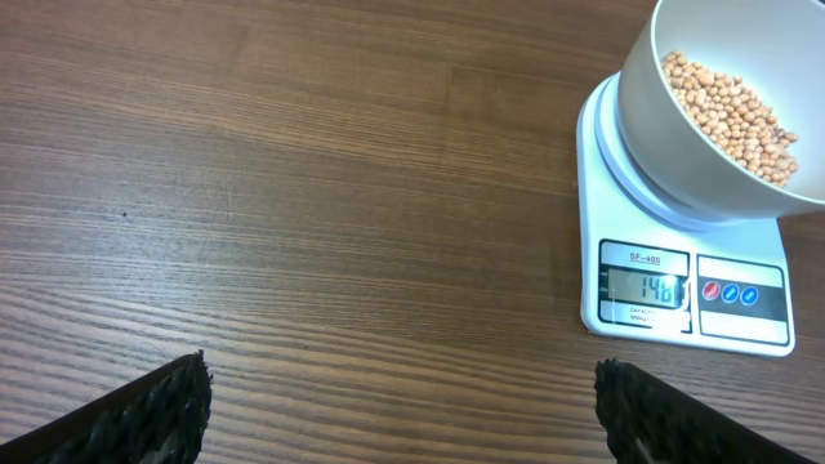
Image up/down needed from the gripper's centerline for the white bowl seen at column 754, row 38: Up.
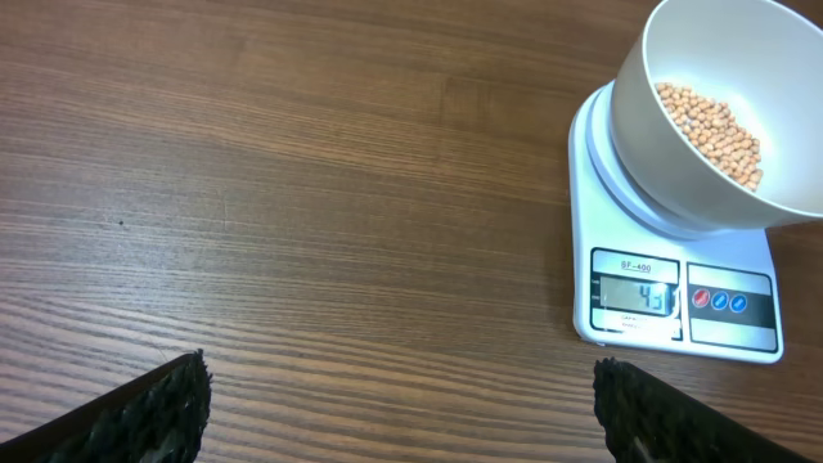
Image up/down needed from the gripper's centerline for the white bowl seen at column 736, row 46: Up.
